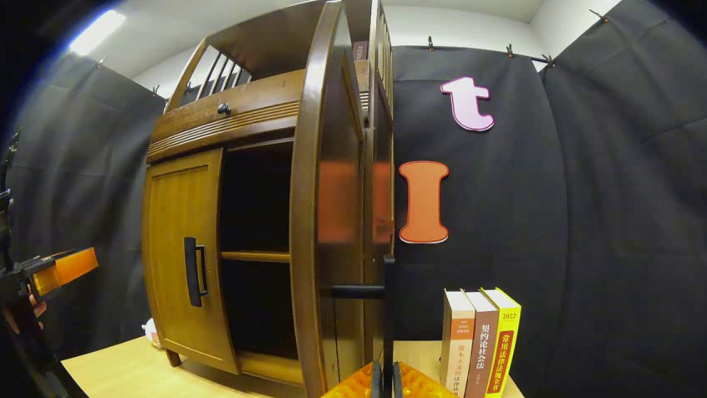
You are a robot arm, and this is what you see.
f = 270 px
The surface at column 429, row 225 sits 90.7 cm from the camera.
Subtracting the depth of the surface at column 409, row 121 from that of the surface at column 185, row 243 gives -53.7 cm.
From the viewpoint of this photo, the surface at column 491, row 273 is 81.6 cm away.
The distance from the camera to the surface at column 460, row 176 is 90.9 cm.
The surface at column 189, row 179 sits 51.5 cm from the camera.
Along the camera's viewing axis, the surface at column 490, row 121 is 91.0 cm out.
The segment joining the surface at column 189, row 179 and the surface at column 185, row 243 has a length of 16.7 cm.
